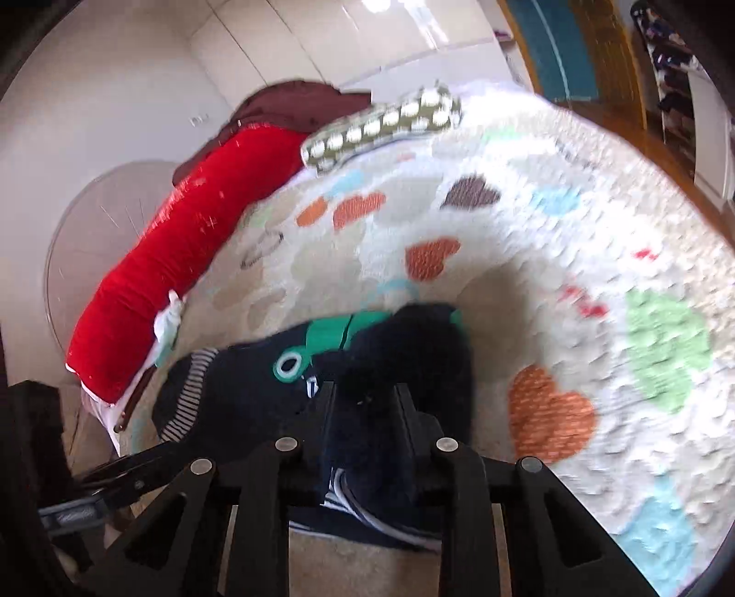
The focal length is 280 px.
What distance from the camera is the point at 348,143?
557mm

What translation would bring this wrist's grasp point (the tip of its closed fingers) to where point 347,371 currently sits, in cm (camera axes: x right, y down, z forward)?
(-1.1, 0.0, 5.6)

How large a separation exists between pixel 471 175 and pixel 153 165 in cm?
184.6

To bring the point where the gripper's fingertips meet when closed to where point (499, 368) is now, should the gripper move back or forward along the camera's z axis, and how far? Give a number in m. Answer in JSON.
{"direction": "forward", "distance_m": 0.021}

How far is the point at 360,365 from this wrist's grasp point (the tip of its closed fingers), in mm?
54

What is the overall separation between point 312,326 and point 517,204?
227 mm

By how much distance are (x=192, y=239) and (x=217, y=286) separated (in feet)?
0.68

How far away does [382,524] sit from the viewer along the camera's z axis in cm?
12.0

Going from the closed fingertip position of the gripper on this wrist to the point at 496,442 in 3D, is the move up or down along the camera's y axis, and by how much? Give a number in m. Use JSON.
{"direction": "down", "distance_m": 0.030}

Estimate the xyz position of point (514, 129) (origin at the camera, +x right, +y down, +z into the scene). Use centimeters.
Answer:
(25.7, -31.6, 34.6)

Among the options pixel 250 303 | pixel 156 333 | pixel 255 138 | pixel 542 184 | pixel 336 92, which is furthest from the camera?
pixel 336 92

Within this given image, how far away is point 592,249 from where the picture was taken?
0.16 meters

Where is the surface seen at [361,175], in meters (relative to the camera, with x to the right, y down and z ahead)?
(-0.002, -0.258, 0.470)

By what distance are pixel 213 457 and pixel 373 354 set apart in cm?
16.3

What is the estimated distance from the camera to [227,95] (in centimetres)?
163.0

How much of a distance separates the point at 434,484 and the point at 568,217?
0.24m

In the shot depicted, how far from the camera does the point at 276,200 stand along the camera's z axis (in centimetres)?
66.7

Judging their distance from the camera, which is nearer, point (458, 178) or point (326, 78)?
point (458, 178)

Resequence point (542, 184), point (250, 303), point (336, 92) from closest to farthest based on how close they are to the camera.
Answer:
1. point (542, 184)
2. point (250, 303)
3. point (336, 92)

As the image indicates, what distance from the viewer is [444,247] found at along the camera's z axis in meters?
0.24

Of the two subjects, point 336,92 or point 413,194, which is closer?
point 413,194

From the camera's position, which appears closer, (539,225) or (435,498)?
(435,498)

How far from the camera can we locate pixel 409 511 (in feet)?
0.39

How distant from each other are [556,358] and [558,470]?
0.07 meters

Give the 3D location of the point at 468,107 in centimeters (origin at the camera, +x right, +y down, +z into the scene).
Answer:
(28.1, -55.2, 55.3)

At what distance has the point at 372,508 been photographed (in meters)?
0.13

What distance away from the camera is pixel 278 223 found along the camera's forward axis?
531 mm
